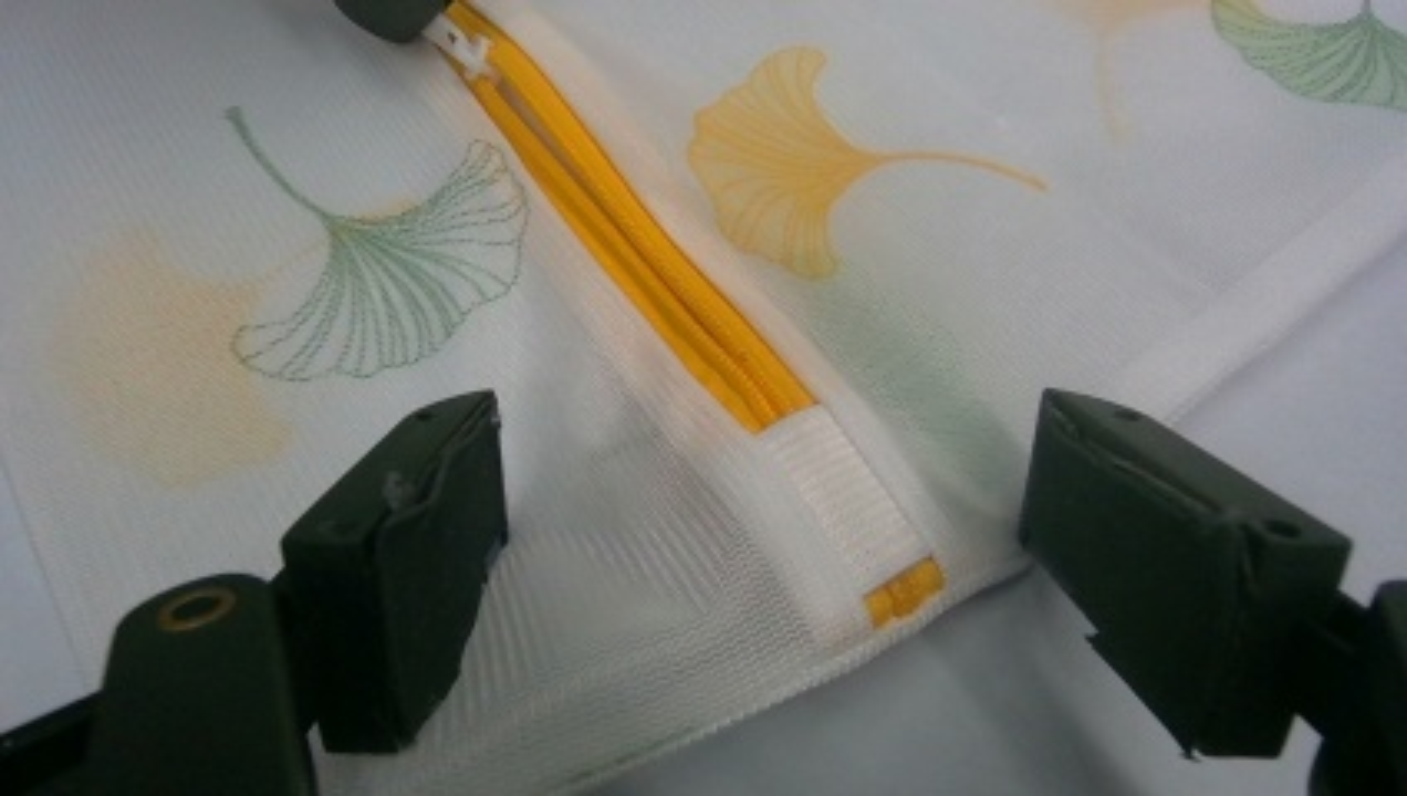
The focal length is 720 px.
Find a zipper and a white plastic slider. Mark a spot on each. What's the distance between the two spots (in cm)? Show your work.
Zipper: pixel (695, 320), depth ≈ 11.4 cm
White plastic slider: pixel (466, 48), depth ≈ 14.0 cm
Gap in the image plane ≈ 7.2 cm
Depth gap = 14.0 − 11.4 = 2.6 cm
Distance = √(gap in the image plane² + depth gap²) = √(7.2² + 2.6²) = 7.7 cm
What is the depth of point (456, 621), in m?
0.07
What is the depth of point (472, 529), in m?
0.08
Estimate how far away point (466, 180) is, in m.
0.13
